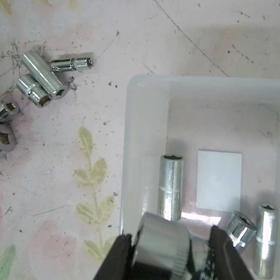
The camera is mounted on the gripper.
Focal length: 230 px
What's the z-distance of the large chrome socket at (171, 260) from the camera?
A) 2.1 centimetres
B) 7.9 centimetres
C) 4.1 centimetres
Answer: B
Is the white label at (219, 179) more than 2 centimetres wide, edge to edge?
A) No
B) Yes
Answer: B
